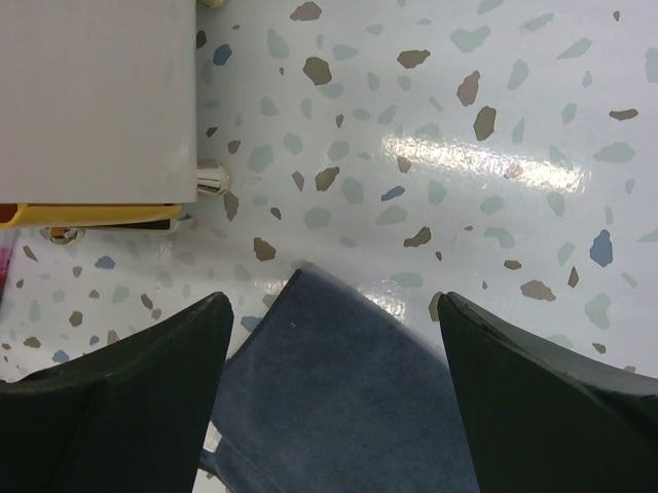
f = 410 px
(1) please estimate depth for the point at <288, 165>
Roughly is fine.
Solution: Approx. 28 centimeters
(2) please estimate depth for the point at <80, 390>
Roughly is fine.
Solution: Approx. 6 centimeters
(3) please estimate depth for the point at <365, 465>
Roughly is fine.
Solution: Approx. 29 centimeters
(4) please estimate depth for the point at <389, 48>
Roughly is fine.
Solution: Approx. 25 centimeters
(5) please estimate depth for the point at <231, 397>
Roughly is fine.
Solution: Approx. 30 centimeters
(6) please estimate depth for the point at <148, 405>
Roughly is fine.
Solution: Approx. 9 centimeters
